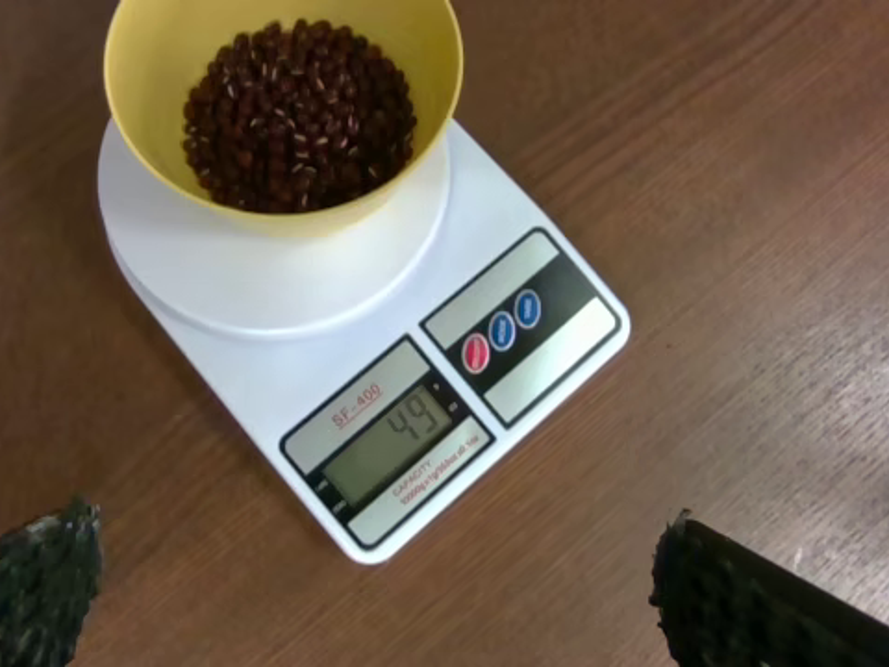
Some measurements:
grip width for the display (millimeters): 19
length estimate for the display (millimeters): 51
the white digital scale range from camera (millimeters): 243
